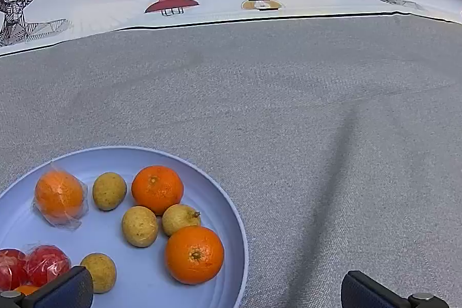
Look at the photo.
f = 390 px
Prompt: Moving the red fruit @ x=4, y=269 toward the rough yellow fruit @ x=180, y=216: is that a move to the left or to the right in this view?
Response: right

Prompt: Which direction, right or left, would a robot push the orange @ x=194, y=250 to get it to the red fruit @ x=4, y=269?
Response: left

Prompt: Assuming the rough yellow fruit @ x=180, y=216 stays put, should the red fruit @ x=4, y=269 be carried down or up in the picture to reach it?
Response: up

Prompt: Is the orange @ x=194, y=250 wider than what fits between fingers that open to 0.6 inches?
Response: yep

